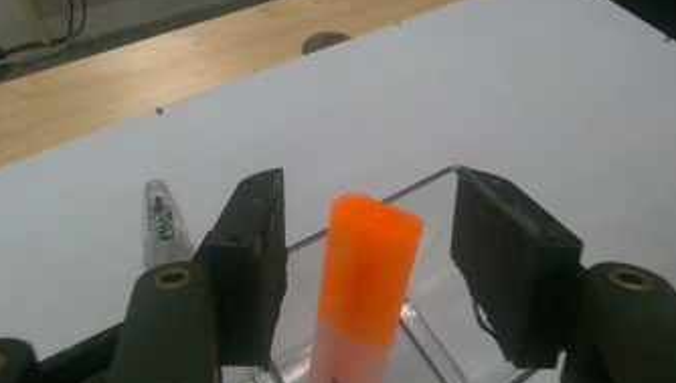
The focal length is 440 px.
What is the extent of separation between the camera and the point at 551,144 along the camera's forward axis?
299mm

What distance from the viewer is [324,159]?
27.3cm

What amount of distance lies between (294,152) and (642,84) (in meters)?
0.279

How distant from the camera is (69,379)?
0.210 feet

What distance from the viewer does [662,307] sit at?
0.064 metres

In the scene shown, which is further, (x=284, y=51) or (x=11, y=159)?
(x=284, y=51)

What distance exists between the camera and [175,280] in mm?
73

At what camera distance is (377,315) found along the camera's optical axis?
4.83 inches

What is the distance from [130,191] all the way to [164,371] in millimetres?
217

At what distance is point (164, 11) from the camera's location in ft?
4.863

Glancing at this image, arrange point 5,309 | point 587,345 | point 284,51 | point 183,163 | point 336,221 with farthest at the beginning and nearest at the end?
1. point 284,51
2. point 183,163
3. point 5,309
4. point 336,221
5. point 587,345

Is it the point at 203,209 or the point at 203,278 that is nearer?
the point at 203,278

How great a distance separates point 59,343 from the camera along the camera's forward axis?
19.5 cm

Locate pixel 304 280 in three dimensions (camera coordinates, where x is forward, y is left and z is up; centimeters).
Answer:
(22.5, 1.7, -4.6)

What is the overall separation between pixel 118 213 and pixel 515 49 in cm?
31.5

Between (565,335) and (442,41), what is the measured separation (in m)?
0.316

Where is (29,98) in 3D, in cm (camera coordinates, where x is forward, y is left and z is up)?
(30.8, 22.2, 6.7)
